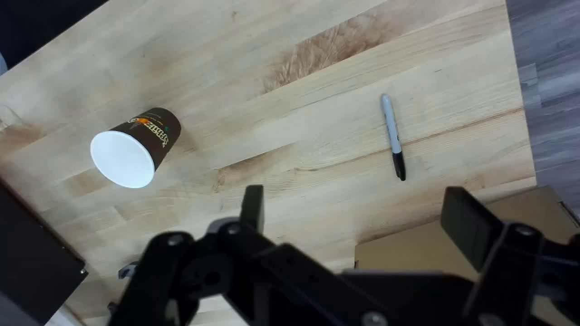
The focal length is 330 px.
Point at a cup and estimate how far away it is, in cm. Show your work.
Pixel: (129, 147)
Endpoints: (126, 121), (152, 177)
Size in the image = √((152 − 126)² + (177 − 121)²) = 62 px
Real size ≈ 8.2 cm
Depth = focal length × real size / size in the image = 330 × 8.2 / 62 = 43.6 cm
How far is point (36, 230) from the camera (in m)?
0.69
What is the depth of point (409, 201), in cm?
52.3
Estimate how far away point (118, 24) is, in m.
0.45
